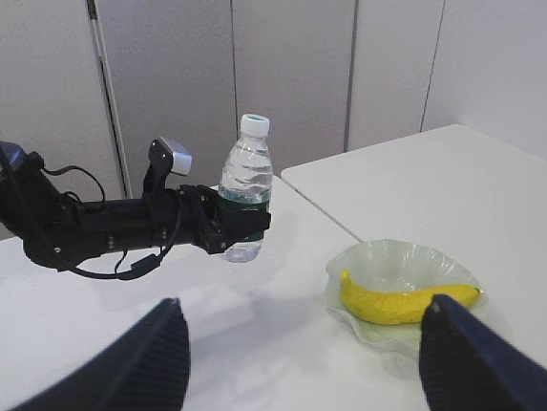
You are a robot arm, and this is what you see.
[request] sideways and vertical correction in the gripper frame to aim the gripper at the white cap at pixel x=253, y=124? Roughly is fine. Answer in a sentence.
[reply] Move the gripper 0.05 metres left and 0.06 metres down.
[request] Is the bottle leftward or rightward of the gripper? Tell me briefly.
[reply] Looks like left.
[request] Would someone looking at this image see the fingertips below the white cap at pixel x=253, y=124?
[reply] Yes.
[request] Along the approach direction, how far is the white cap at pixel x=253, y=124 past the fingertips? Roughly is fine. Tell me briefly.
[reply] 0.42 metres more.
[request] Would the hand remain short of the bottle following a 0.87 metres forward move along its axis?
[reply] no
